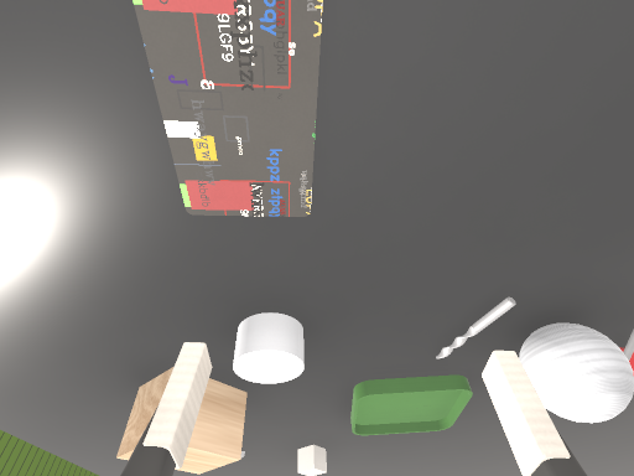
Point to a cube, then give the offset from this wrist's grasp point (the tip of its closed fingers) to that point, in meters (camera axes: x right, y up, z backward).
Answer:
(312, 460), offset (-0.015, -0.194, -0.251)

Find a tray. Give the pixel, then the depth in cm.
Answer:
[408, 407], 30.7 cm

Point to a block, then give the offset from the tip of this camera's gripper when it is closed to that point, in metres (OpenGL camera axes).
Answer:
(209, 430), offset (-0.083, -0.093, -0.124)

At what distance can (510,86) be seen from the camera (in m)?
0.121

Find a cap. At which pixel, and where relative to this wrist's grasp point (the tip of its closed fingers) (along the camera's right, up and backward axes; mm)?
[269,348], offset (-36, -21, -75)

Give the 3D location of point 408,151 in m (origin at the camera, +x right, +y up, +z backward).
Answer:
(0.036, 0.034, -0.136)

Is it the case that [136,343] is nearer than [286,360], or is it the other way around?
[286,360]

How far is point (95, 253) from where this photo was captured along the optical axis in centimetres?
16.6

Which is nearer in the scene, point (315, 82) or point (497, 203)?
point (315, 82)

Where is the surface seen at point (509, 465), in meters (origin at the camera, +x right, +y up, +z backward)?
(0.263, -0.311, -0.473)

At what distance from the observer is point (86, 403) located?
0.278 m

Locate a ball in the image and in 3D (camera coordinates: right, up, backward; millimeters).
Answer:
(577, 372), at (143, -74, -189)

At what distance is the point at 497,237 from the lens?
171mm

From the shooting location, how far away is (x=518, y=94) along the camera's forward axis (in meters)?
0.123

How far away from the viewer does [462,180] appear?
14.7cm

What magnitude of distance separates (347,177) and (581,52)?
88 mm

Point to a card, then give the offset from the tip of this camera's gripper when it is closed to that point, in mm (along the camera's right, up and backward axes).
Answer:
(237, 99), offset (-37, 87, -5)

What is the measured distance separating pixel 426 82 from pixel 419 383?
229 mm

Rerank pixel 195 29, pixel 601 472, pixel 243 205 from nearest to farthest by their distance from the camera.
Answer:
pixel 195 29 → pixel 243 205 → pixel 601 472

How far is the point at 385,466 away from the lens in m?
0.448

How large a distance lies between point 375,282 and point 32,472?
56.1cm

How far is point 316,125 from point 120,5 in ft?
0.222

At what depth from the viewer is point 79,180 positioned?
0.138m
